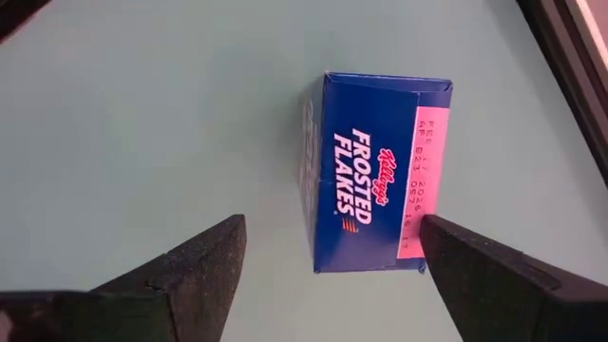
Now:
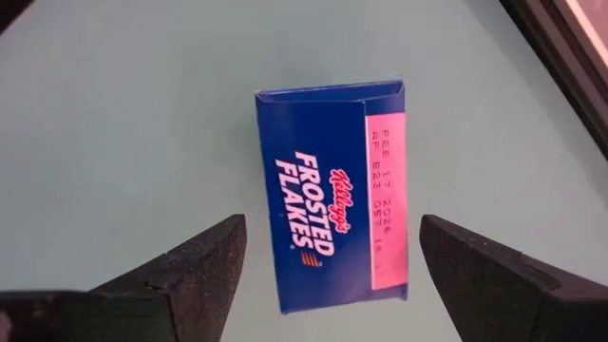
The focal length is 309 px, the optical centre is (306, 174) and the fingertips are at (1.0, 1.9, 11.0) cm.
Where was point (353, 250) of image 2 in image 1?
[387, 221]
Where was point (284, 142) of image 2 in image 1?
[344, 119]
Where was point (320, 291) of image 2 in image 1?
[352, 254]
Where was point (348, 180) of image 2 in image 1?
[393, 160]
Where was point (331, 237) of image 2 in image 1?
[370, 208]
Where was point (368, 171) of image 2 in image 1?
[411, 154]
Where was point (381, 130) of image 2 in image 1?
[428, 120]
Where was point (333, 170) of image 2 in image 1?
[383, 149]
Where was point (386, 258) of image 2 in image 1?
[412, 232]
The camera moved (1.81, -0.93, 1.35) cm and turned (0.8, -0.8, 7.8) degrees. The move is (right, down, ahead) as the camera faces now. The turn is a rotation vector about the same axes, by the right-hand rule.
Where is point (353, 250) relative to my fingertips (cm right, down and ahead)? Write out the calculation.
Same point in image 1: (387, 221)
Lens distortion: small
With the camera's turn undone = (387, 221) rotated by (-0.8, 0.8, -7.8) degrees = (398, 214)
Shift in x = 398 - 353 = 45 px
Pixels from centre = 398 - 306 = 92 px
Depth = (focal length × move right - pixels from centre × move ahead) / shift = (309 × 1.81 - 92 × 1.35) / 45 = (559.29 - 124.2) / 45 = 435.09 / 45 = 9.7 cm
Right of the camera = (x - centre x) × depth / focal length = (353 - 306) × 9.7 / 309 = 1.5 cm
Down from the camera = (y - centre y) × depth / focal length = (250 - 174) × 9.7 / 309 = 2.4 cm
From the fingertips = (right, down, depth) - fingertips = (1.5, 2.4, 9.7) - (1.0, 1.9, 11.0) = (0.5, 0.5, -1.3) cm
If I closed now, would that point be between the fingertips? yes
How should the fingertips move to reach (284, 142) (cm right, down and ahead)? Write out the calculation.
Same point in image 1: (344, 119)
Lens distortion: small
With the camera's turn undone = (344, 119) rotated by (-0.8, 0.8, -7.8) degrees = (341, 118)
Shift in x = 341 - 284 = 57 px
Pixels from centre = 341 - 306 = 35 px
Depth = (focal length × move right - pixels from centre × move ahead) / shift = (309 × 1.81 - 35 × 1.35) / 57 = (559.29 - 47.25) / 57 = 512.04 / 57 = 9.0 cm
Right of the camera = (x - centre x) × depth / focal length = (284 - 306) × 9.0 / 309 = -0.6 cm
Down from the camera = (y - centre y) × depth / focal length = (142 - 174) × 9.0 / 309 = -0.9 cm
From the fingertips = (right, down, depth) - fingertips = (-0.6, -0.9, 9.0) - (1.0, 1.9, 11.0) = (-1.6, -2.8, -2.0) cm
If I closed now, would that point be between the fingertips? no
